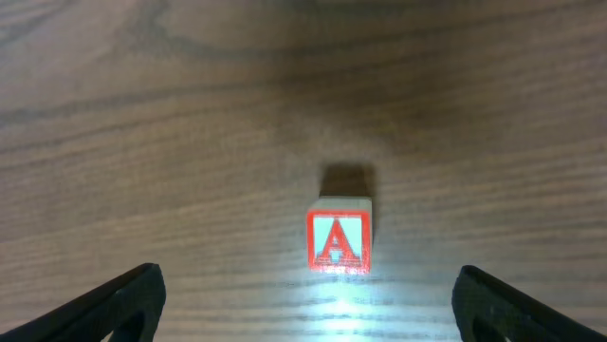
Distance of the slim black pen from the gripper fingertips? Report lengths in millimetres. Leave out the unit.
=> No slim black pen in this image
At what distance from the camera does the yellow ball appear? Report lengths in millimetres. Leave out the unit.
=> Yellow ball not visible
